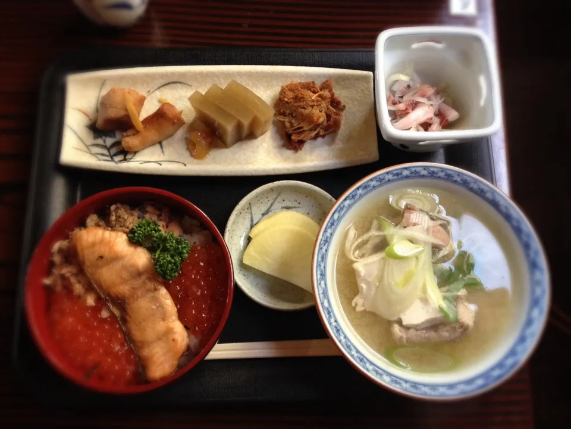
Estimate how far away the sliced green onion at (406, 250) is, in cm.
29.7
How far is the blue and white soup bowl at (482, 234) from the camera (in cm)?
29.1
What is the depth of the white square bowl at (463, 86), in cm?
33.6
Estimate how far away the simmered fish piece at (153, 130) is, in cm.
34.2
